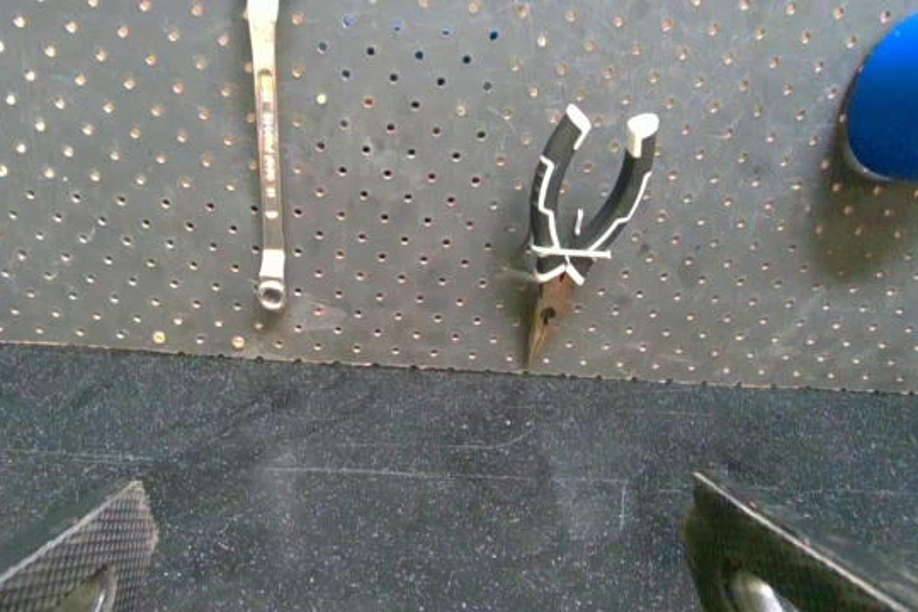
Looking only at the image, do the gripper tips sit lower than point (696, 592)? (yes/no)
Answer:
No
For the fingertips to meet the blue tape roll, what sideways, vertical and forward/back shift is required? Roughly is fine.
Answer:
Right by 10 in, up by 2 in and forward by 10 in
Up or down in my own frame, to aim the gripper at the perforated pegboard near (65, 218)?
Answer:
Down
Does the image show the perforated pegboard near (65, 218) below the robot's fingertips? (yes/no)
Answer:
No
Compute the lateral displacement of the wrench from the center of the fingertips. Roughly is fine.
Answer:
Left by 4 in
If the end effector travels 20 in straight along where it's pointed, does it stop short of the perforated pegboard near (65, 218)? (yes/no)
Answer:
No
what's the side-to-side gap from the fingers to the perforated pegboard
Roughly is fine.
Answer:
Left by 9 in
